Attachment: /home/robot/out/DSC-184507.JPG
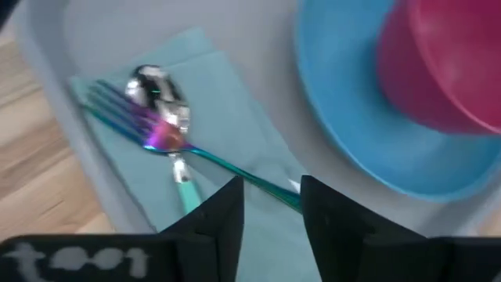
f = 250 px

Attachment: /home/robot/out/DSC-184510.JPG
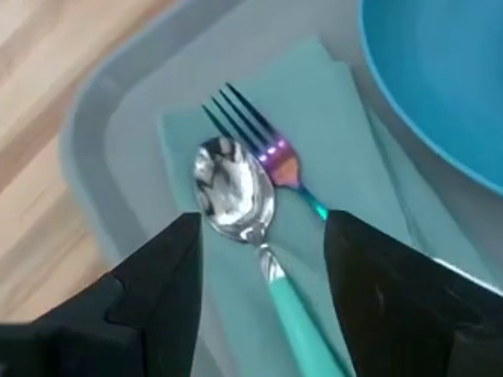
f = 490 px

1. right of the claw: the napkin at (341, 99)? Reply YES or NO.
YES
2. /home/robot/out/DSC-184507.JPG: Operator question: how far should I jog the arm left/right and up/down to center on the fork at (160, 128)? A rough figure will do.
Just 3 inches left and 0 inches up.
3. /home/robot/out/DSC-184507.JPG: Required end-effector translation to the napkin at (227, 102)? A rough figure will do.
Estimate: 1 inch left, 1 inch up and 4 inches forward.
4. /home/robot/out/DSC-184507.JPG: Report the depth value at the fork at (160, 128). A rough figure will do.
Looks like 7 inches.
